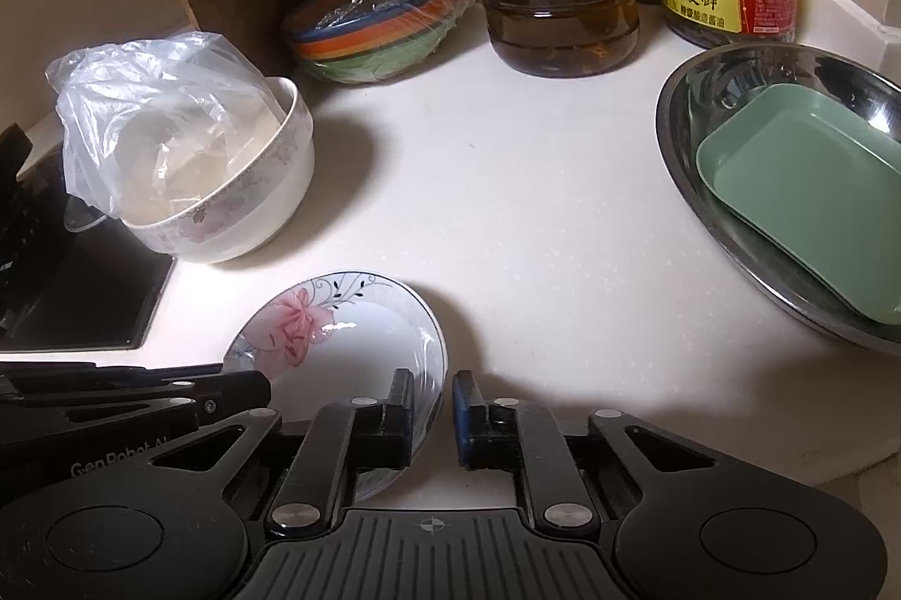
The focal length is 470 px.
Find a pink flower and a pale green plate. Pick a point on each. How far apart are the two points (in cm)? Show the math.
Pink flower: pixel (282, 332), depth: about 18.1 cm
Pale green plate: pixel (775, 177), depth: about 18.6 cm
Difference in the image plane: about 24.8 cm
Depth difference = 18.6 - 18.1 = 0.5 cm
Straight-line distance = sqrt(difference in the image plane^2 + depth difference^2) = sqrt(24.8^2 + 0.5^2) = 24.8 cm
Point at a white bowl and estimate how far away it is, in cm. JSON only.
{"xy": [244, 214], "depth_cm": 21.7}
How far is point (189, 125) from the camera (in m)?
0.205
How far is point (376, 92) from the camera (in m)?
0.338
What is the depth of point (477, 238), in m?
0.223
